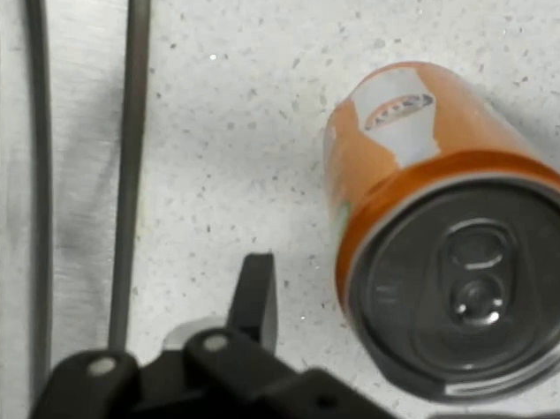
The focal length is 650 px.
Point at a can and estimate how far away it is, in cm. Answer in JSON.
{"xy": [472, 269], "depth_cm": 13.1}
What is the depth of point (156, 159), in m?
0.228
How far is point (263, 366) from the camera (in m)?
0.109
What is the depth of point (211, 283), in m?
0.248
